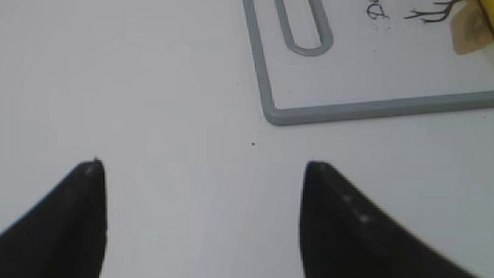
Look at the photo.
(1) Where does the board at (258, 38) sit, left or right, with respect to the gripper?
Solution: Right.
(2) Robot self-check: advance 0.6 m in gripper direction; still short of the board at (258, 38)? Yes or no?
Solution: No.
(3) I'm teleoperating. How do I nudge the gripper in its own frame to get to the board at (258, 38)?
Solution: 0.052 m right, 0.060 m down, 0.318 m forward.
